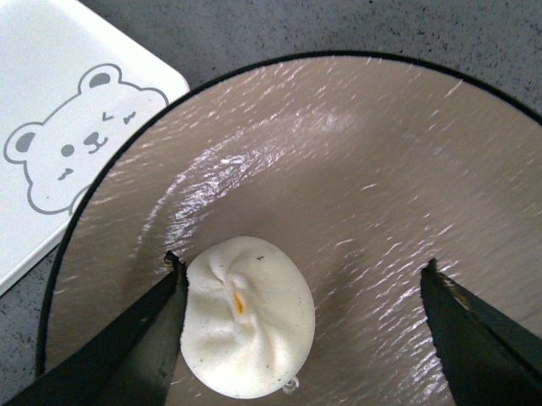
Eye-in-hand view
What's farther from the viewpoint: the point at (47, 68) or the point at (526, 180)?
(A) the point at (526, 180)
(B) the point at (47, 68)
B
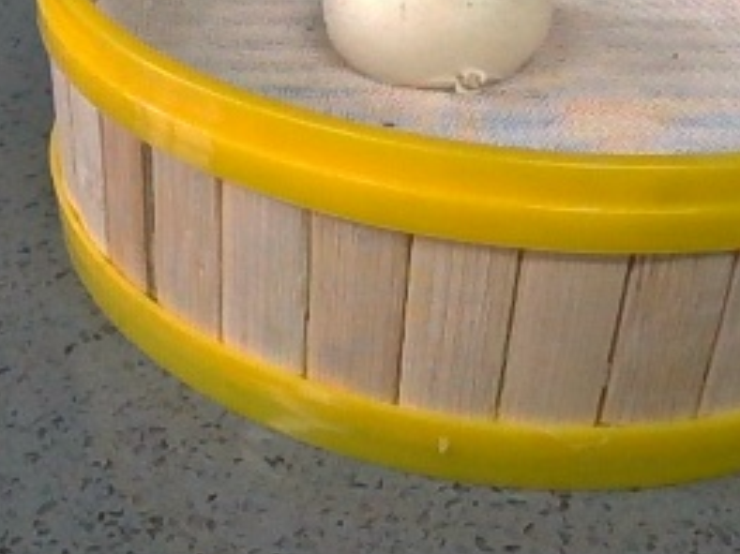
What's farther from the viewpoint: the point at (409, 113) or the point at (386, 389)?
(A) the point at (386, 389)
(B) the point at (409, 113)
B
